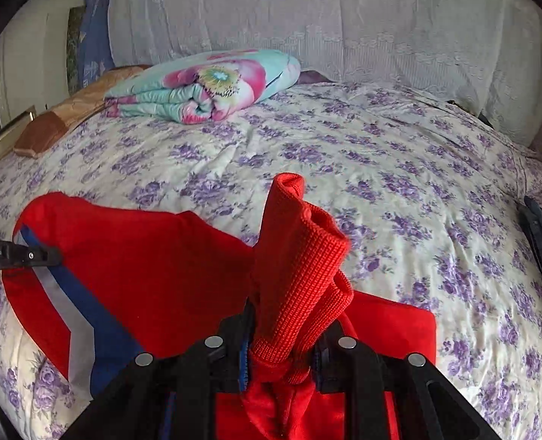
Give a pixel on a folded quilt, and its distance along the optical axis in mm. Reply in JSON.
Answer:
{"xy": [204, 85], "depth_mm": 369}

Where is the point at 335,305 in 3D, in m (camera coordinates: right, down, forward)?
(0.022, 0.029, 0.072)

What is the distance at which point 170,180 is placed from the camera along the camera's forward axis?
0.912 ft

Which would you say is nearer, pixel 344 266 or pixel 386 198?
pixel 344 266

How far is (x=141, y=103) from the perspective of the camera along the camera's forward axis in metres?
0.449

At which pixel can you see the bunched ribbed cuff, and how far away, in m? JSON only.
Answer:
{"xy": [298, 255], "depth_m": 0.068}

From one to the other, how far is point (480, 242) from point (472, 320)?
15.3cm

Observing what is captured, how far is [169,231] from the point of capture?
203 mm

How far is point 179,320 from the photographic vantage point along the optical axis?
0.492ft

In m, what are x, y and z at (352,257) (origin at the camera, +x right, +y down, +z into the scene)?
(0.078, 0.035, 0.211)

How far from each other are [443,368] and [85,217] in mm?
364

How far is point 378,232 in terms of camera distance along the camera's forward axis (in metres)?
0.237

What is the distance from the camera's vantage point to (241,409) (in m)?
0.111

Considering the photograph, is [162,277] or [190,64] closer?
[162,277]

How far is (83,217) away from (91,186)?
4.83 inches

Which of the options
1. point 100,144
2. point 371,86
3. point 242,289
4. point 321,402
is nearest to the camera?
point 321,402

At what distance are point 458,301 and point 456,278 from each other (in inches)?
1.25

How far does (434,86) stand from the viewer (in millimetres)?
456

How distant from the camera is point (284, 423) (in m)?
0.086
